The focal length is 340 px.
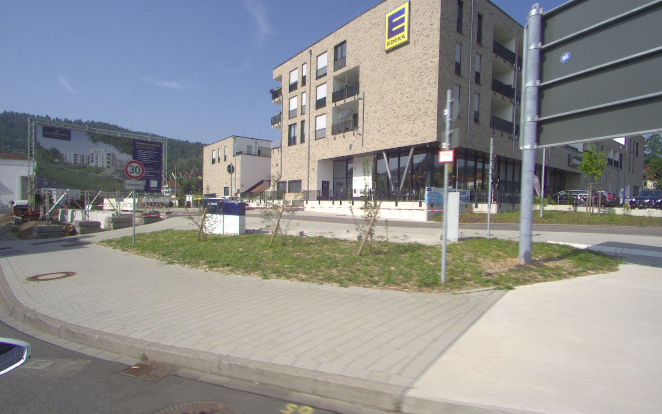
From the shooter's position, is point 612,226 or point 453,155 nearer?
point 453,155

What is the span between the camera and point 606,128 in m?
6.61

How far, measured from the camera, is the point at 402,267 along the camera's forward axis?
7019 millimetres

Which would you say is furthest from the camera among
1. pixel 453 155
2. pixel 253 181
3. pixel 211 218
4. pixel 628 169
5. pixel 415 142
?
pixel 628 169

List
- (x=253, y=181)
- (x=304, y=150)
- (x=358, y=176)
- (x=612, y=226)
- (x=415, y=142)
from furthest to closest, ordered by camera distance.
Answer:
(x=253, y=181) > (x=304, y=150) > (x=358, y=176) > (x=415, y=142) > (x=612, y=226)

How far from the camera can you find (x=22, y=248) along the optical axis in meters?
12.1

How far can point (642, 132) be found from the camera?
609 centimetres

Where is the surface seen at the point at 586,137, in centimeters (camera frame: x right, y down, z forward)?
(522, -150, 693)

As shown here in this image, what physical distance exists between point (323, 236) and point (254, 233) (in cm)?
296

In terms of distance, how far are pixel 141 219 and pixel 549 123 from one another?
69.3 feet

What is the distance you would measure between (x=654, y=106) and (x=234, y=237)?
11.0 metres

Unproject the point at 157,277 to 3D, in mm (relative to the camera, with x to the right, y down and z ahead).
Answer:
(-3233, 1153, 6298)

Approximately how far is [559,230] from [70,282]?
18.3m

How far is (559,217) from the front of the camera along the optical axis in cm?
2101

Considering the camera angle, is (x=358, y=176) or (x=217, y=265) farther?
(x=358, y=176)

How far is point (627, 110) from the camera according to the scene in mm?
6339

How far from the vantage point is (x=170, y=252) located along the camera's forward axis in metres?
8.85

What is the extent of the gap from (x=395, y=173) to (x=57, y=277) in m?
26.5

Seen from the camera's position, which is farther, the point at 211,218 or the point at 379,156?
the point at 379,156

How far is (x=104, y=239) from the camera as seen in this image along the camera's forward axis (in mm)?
12996

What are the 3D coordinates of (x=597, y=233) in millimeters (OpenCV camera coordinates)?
(11839, 850, 15074)

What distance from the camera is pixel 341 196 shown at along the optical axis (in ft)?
91.3

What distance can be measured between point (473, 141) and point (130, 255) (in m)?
26.0
